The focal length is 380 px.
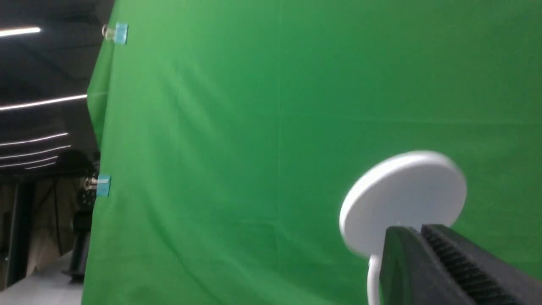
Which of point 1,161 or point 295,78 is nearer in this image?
point 295,78

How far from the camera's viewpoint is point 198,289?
657mm

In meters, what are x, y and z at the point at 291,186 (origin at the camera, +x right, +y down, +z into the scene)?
(0.034, 0.052, 0.672)

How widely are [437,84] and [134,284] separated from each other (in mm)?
629

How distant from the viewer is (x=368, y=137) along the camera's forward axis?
0.67 m

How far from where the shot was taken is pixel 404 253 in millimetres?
100

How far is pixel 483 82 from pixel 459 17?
0.12 m

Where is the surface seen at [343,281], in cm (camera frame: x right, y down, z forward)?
(12.2, 21.4, 65.9)

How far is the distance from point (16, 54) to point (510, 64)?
7.427 feet

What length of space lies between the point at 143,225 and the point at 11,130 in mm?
1616

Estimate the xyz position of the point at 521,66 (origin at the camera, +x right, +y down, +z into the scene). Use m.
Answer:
(0.437, -0.159, 0.673)

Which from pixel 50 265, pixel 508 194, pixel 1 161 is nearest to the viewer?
pixel 508 194

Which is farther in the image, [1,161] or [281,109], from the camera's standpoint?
[1,161]

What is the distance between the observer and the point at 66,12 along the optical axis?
2007 millimetres

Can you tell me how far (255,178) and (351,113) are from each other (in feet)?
0.68

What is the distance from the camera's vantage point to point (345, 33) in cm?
68.4

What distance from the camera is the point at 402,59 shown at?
0.68 metres

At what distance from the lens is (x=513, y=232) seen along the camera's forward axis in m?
0.65

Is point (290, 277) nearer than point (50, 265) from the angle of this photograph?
Yes

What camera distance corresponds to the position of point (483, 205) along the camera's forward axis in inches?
25.79

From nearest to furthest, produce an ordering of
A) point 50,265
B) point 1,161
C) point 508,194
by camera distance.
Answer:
point 508,194, point 50,265, point 1,161

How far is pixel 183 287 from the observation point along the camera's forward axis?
25.88 inches

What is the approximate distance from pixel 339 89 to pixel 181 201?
342 mm
